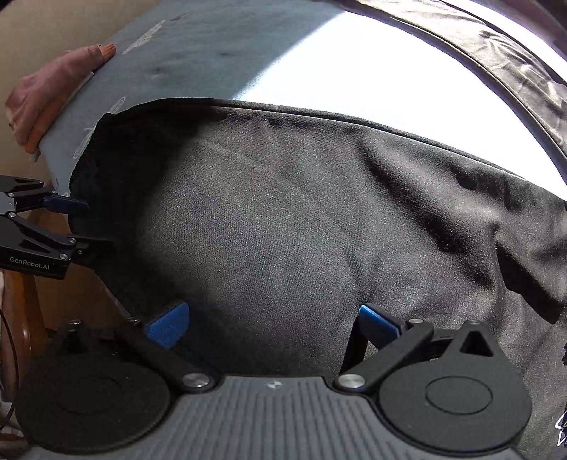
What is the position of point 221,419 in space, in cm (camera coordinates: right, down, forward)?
(-1.1, 3.4, 4.2)

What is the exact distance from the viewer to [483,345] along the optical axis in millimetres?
64

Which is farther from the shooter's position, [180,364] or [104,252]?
[104,252]

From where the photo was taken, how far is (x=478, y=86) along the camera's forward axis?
178mm

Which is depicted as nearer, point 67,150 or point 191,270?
point 191,270

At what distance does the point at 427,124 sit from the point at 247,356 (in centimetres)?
22.1

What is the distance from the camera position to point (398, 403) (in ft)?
0.144

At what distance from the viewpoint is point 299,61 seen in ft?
0.769

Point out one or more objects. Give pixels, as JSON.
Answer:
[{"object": "pinkish cloth", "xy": [49, 91]}]

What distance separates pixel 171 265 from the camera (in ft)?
0.611

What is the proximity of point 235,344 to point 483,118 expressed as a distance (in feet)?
0.913

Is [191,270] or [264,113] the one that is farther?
[264,113]

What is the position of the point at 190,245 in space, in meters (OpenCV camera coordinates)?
(-0.063, 0.002, 0.188)

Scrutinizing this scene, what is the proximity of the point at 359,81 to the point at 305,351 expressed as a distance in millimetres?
231

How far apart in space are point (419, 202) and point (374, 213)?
33 millimetres

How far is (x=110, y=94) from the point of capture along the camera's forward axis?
328 millimetres

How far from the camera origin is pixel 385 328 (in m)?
0.104

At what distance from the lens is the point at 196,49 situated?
0.979ft
